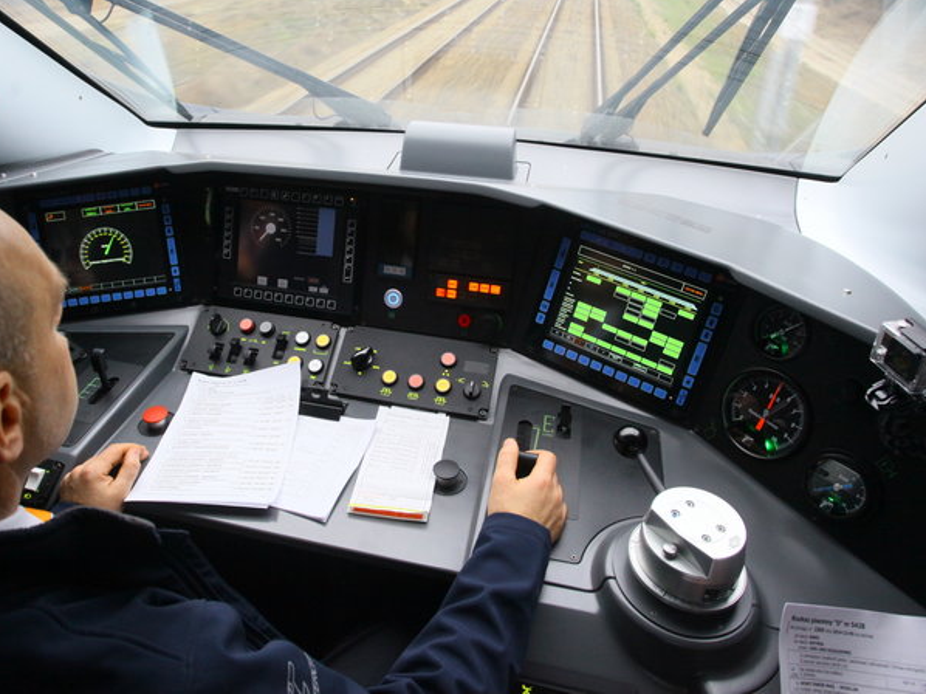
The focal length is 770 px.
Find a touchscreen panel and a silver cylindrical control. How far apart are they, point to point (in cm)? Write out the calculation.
Touchscreen panel: at (629, 316), depth ~ 105.9 cm
Silver cylindrical control: at (691, 550), depth ~ 78.7 cm
Gap in the image plane ~ 21.9 cm
Depth gap = 105.9 - 78.7 = 27.2 cm
Straight-line distance = sqrt(gap in the image plane**2 + depth gap**2) = sqrt(21.9**2 + 27.2**2) = 34.9 cm
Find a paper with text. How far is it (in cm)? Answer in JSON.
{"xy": [226, 442], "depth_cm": 105.8}
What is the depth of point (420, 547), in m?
0.915
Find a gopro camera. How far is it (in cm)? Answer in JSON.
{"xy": [912, 358], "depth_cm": 70.0}
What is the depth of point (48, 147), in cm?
133.8
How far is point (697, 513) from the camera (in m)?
0.812
